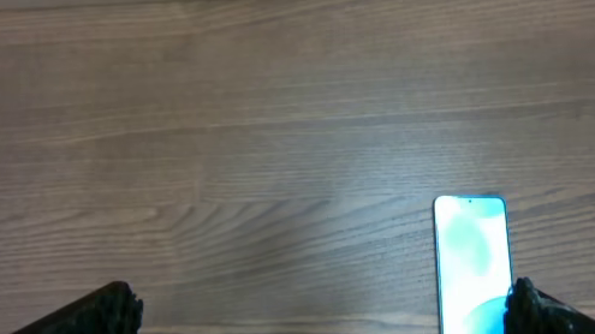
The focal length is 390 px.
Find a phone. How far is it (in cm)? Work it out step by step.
Position in the image: (471, 215)
Edges: (439, 277), (511, 273)
Apparent size = √((511 − 439)² + (277 − 273)²) = 72 px
Actual size ≈ 7.4 cm
Distance = focal length × actual size / apparent size = 390 × 7.4 / 72 = 40.1 cm
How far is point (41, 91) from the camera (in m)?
0.457
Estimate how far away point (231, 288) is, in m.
0.405
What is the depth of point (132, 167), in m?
0.435
